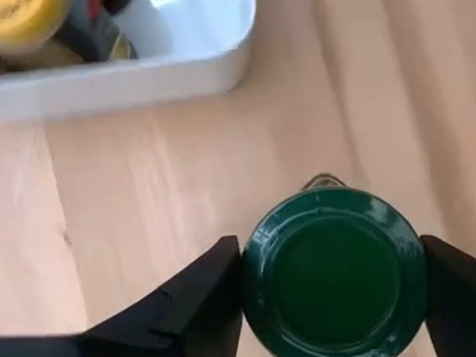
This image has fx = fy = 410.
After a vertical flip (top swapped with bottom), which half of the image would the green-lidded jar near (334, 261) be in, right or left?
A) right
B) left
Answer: A) right
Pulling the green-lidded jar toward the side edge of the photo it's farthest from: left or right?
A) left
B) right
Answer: A) left
